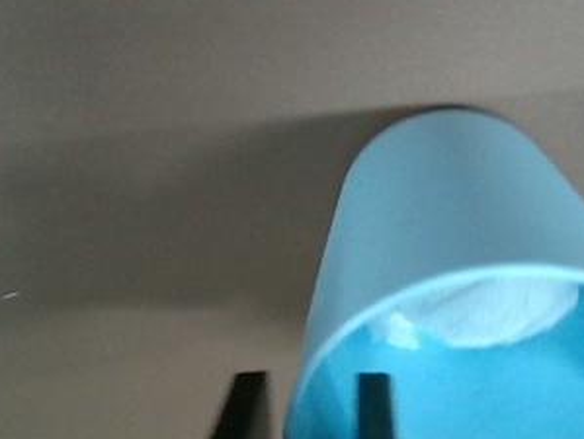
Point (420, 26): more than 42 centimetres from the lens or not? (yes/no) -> No.
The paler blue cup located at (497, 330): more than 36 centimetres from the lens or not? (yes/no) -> No.
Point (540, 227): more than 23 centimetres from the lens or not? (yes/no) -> No.
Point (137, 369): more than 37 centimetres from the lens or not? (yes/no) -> No.
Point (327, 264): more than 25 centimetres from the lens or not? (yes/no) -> No.
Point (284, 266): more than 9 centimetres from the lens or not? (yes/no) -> Yes.
